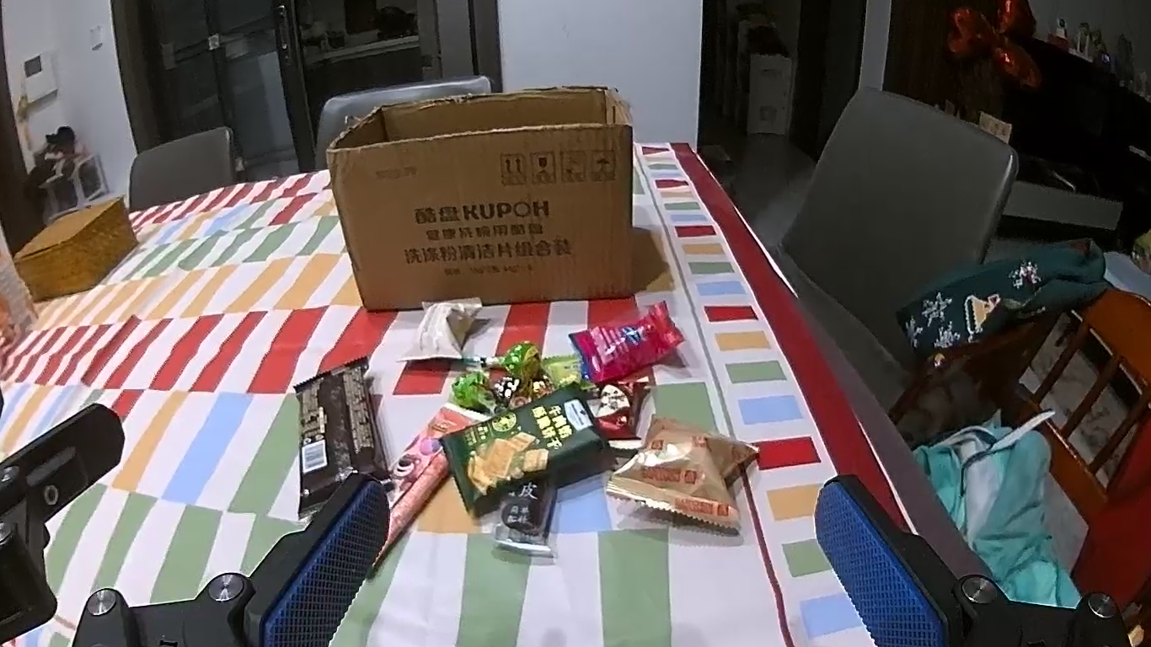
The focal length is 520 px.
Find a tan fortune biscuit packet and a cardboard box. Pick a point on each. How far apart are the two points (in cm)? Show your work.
Tan fortune biscuit packet: pixel (686, 466), depth: about 25.0 cm
Cardboard box: pixel (503, 196), depth: about 36.8 cm
Gap across the image: about 20.0 cm
Depth gap = 36.8 - 25.0 = 11.8 cm
Total distance = sqrt(gap across the image^2 + depth gap^2) = sqrt(20.0^2 + 11.8^2) = 23.2 cm
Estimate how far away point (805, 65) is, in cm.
307.3
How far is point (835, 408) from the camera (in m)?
0.33
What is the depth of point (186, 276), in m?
0.50
